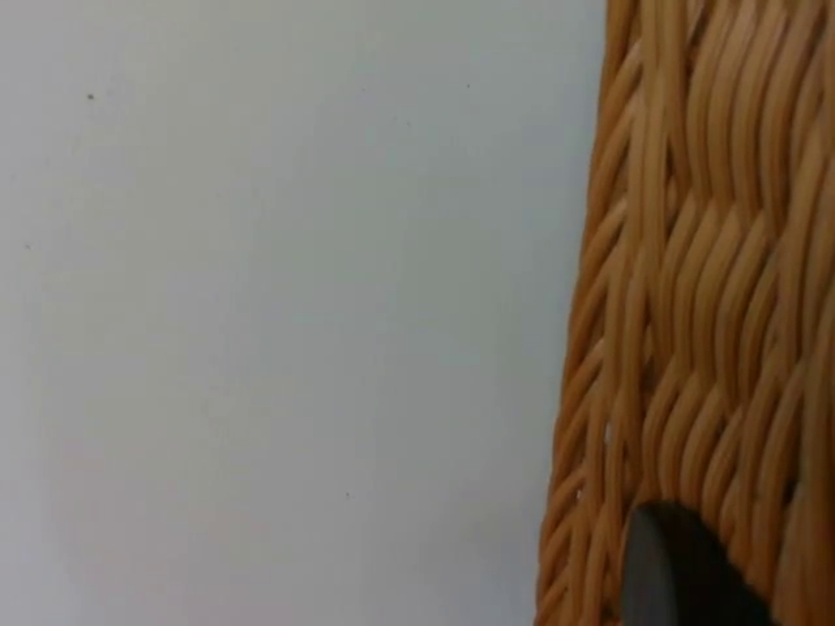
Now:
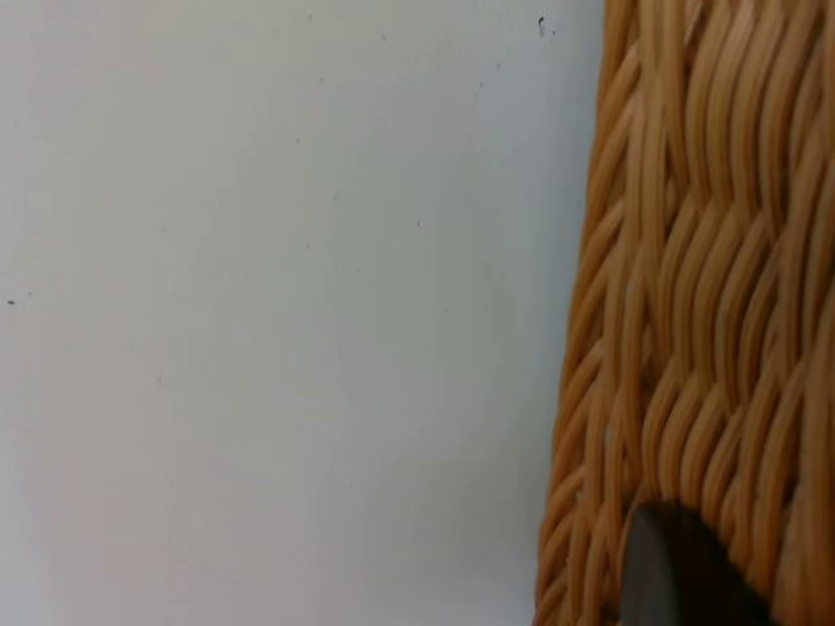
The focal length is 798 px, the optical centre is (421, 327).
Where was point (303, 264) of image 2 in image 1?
[346, 107]
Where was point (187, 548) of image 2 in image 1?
[222, 367]
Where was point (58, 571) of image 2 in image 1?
[100, 366]
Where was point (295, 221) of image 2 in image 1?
[341, 63]
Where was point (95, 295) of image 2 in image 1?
[151, 104]
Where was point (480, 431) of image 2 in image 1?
[510, 305]
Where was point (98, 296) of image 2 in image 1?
[153, 105]
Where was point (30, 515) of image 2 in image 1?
[78, 307]
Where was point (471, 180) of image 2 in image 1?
[513, 50]
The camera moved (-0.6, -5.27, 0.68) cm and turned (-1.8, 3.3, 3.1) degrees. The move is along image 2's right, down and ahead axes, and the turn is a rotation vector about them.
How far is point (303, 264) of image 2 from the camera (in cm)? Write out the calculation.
Match in image 1: (346, 107)
Lens distortion: small
Without the rotation = (346, 107) rotated by (1.8, -3.3, -3.1) degrees = (286, 84)
Disparity in y = 84 - 264 = -180 px
Pixels from centre = 84 - 327 = -243 px
Depth = (focal length * move down - pixels from centre * move ahead) / disparity = (798 * (-5.27) - (-243) * 0.68) / (-180) = (-4205.46 - (-165.24)) / (-180) = -4040.22 / (-180) = 22.4 cm
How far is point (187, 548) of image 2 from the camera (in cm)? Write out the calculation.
Match in image 1: (222, 367)
Lens distortion: small
Without the rotation = (222, 367) rotated by (1.8, -3.3, -3.1) degrees = (175, 354)
Disparity in y = 354 - 548 = -194 px
Pixels from centre = 354 - 327 = 27 px
Depth = (focal length * move down - pixels from centre * move ahead) / disparity = (798 * (-5.27) - 27 * 0.68) / (-194) = (-4205.46 - 18.36) / (-194) = -4223.82 / (-194) = 21.8 cm
